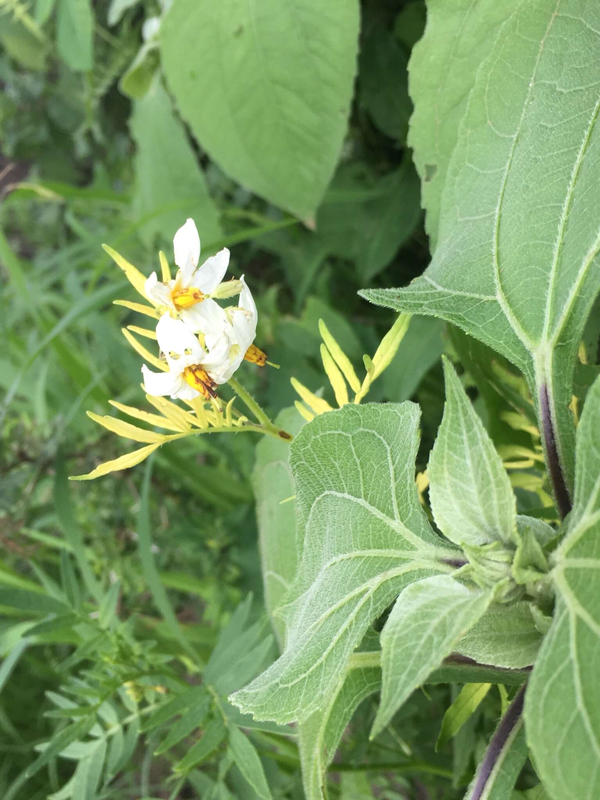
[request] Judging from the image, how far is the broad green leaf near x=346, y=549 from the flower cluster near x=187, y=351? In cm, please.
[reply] about 8.2 centimeters
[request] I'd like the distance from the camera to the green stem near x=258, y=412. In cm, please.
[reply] about 31.1 centimeters
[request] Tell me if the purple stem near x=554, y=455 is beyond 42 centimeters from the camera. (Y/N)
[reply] N
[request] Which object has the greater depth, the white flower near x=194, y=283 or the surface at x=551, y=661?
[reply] the white flower near x=194, y=283
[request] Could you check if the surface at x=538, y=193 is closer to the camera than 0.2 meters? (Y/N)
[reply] N
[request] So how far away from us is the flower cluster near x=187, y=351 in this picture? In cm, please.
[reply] about 28.4 centimeters
